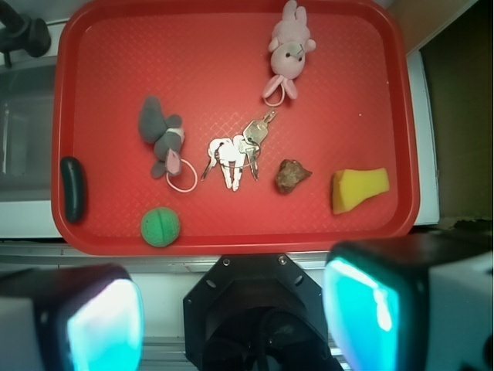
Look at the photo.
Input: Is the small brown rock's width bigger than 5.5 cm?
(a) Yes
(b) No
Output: b
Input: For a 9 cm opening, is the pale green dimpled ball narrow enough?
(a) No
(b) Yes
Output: b
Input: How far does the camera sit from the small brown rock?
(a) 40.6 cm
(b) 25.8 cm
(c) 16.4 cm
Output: b
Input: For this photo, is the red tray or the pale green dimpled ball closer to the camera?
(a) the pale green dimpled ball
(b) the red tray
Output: a
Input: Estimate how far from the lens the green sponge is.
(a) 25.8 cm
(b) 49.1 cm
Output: a
